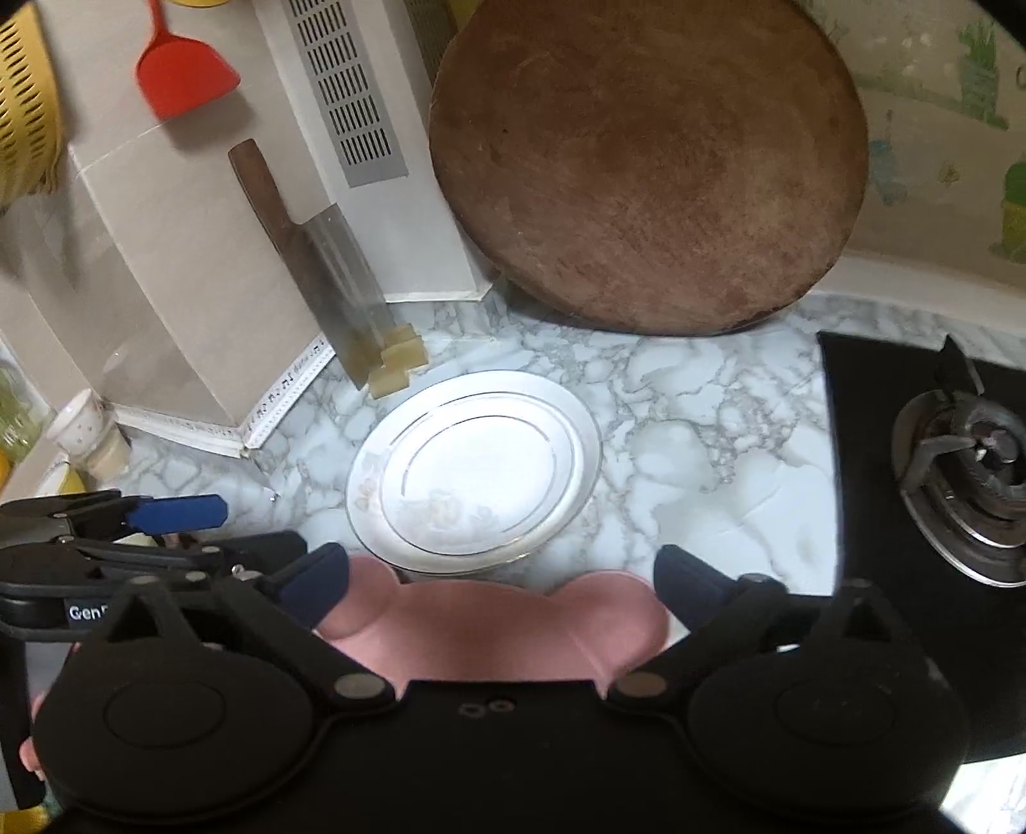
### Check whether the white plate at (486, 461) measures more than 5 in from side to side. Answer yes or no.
yes

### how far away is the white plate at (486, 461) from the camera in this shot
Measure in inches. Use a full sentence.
Seen from the camera, the white plate at (486, 461) lies at a depth of 15.0 in.

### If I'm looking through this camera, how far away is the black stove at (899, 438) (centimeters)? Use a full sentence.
The distance from the camera to the black stove at (899, 438) is 29.5 cm.

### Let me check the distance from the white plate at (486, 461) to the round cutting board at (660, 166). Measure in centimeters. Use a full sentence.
As the crow flies, the white plate at (486, 461) to the round cutting board at (660, 166) is 28.1 cm.

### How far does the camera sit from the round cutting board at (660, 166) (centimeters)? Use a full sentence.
The camera is separated from the round cutting board at (660, 166) by 32.6 cm.

